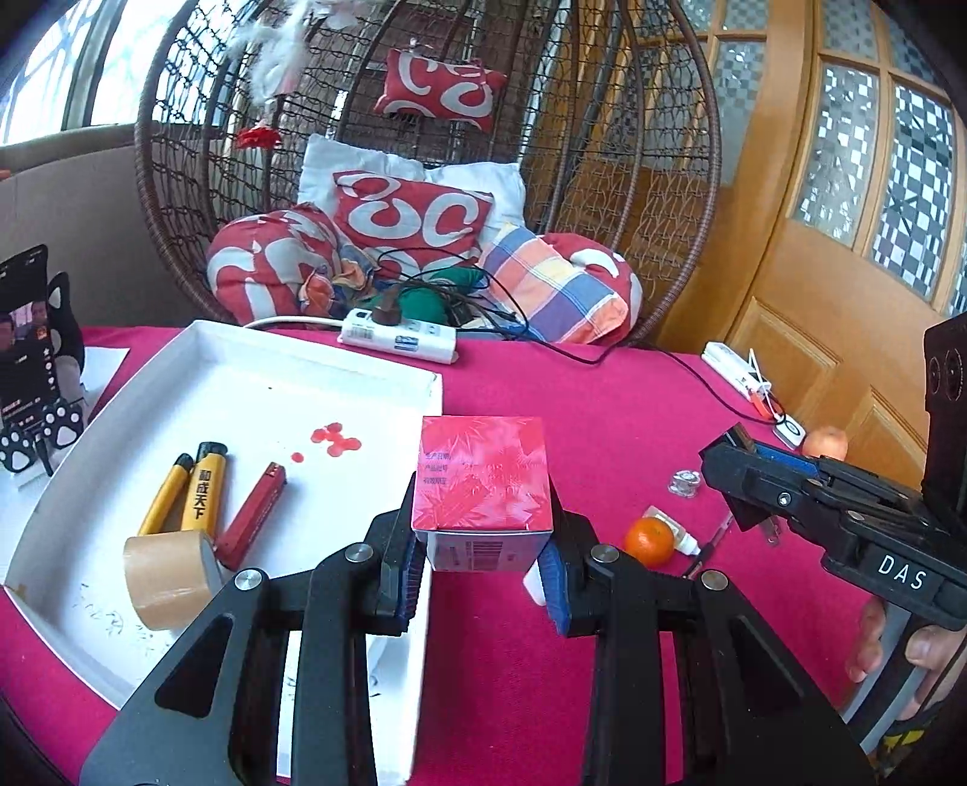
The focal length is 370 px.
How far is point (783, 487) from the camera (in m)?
0.097
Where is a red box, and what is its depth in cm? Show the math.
Pixel: (482, 484)
Opposite edges: (414, 493), (550, 495)
Apparent size = √((550 - 414)² + (495 - 493)²) = 136 px
Physical size ≈ 3.1 cm
Distance = focal length × physical size / apparent size = 370 × 3.1 / 136 = 8.4 cm
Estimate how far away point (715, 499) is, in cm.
32.8
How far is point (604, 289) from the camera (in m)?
0.534
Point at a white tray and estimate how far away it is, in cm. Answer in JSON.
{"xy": [254, 387], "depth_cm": 28.9}
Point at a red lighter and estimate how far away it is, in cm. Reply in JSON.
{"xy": [254, 517], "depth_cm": 18.6}
